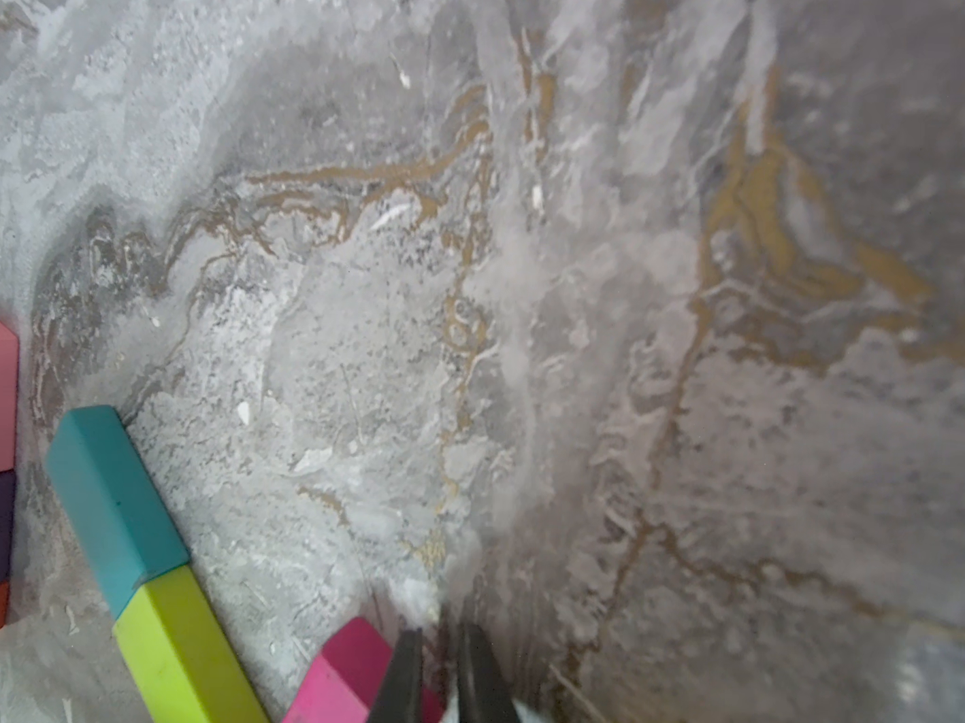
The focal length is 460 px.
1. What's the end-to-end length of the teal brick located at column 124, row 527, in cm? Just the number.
5.9
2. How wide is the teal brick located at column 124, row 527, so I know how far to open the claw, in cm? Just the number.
3.1
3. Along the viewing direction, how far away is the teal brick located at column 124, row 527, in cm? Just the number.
13.9
